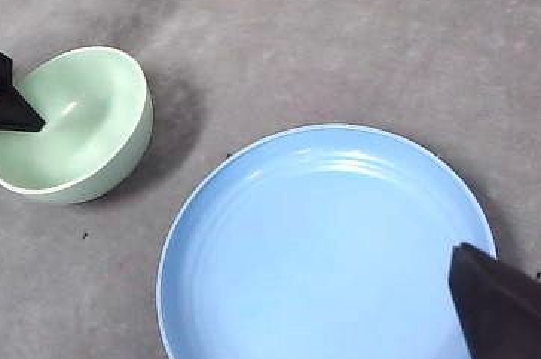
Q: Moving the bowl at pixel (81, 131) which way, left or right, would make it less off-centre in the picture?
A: Right
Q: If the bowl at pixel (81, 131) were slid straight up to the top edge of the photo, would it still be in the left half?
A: Yes
